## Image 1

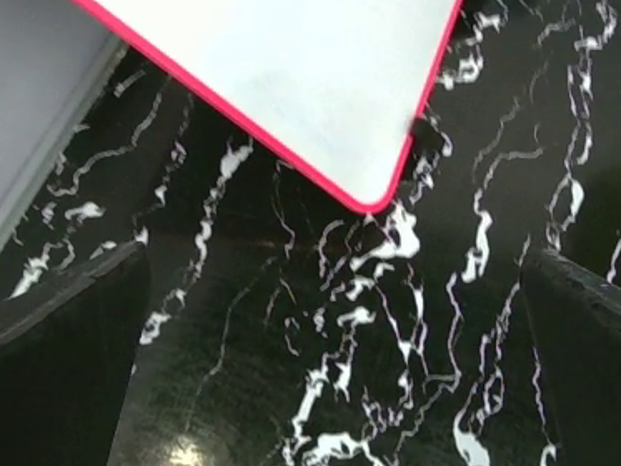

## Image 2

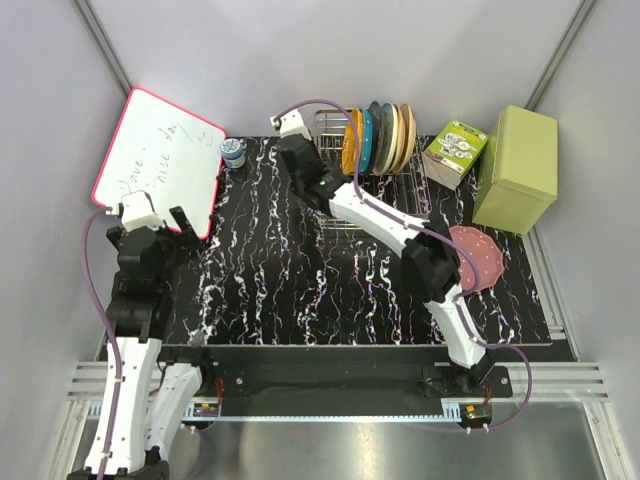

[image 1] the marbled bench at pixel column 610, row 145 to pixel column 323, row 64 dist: 23 centimeters
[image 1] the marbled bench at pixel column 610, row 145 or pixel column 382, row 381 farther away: the marbled bench at pixel column 610, row 145
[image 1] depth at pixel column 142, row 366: 40 centimeters
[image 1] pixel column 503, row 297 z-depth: 42 centimeters
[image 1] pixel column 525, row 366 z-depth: 41 centimeters
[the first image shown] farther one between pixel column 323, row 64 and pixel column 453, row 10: pixel column 453, row 10
